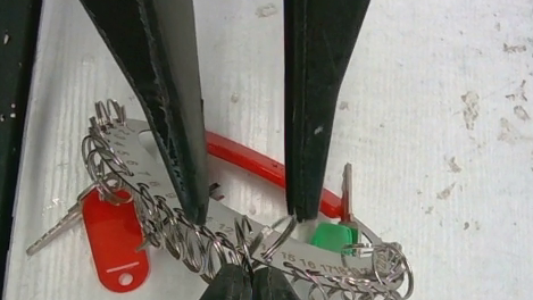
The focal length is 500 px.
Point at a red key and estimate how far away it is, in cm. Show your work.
Location: (114, 233)
Opposite edges: (106, 202), (128, 291)
Span in pixels = sqrt((128 - 106)^2 + (291 - 202)^2) = 92 px
True span: about 4.1 cm
Distance = focal length * true span / span in pixels = 500 * 4.1 / 92 = 22.3 cm
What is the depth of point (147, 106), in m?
0.114
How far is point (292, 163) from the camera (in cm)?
12.1
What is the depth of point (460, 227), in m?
0.260
